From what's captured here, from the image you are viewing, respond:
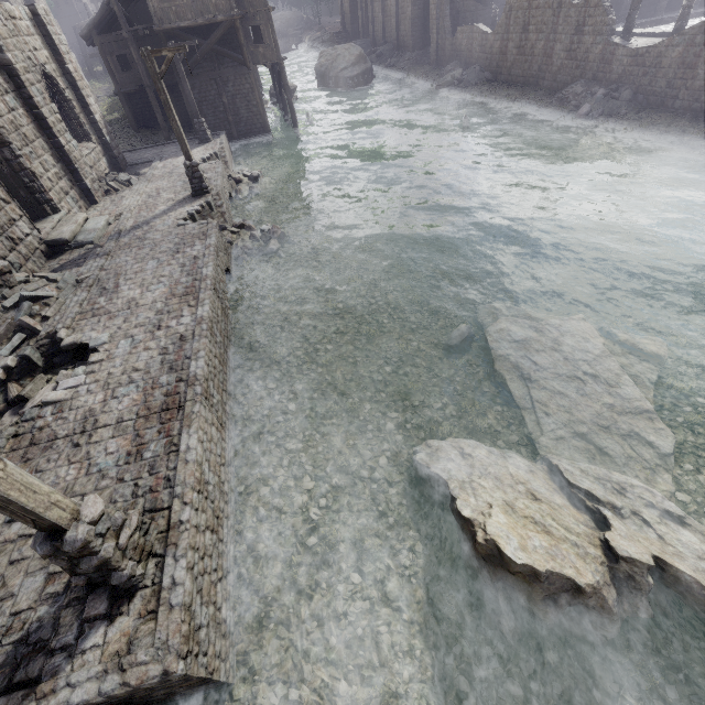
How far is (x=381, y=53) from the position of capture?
44.1m

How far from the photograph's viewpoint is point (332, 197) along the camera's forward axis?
18.5m

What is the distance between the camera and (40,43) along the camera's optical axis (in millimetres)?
15281

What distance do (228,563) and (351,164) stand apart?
22.5 meters

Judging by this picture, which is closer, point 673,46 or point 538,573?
point 538,573

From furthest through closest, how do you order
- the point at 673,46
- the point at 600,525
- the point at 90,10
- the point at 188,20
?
the point at 90,10 → the point at 188,20 → the point at 673,46 → the point at 600,525

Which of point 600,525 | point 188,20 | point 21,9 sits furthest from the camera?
point 188,20

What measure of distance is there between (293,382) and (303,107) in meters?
37.7

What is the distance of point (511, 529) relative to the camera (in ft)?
16.9

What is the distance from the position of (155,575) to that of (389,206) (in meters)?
16.5

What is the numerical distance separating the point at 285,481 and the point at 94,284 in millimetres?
8607

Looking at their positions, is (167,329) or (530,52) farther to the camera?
(530,52)

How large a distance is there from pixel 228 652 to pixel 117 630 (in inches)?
64.9

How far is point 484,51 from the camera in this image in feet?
98.3

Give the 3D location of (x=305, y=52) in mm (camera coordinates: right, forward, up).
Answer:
(-8102, 61000, 51945)

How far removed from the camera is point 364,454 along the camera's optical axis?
24.8 feet

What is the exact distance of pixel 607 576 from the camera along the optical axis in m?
4.83

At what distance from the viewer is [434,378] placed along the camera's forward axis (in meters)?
9.03

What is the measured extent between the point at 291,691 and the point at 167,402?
197 inches

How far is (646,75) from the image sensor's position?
19359 millimetres

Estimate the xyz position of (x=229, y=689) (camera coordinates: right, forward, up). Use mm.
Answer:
(-1741, 4996, -4770)

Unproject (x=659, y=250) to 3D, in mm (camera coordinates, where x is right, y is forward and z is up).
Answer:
(10437, 11992, 3466)

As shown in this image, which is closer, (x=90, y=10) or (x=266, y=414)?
(x=266, y=414)
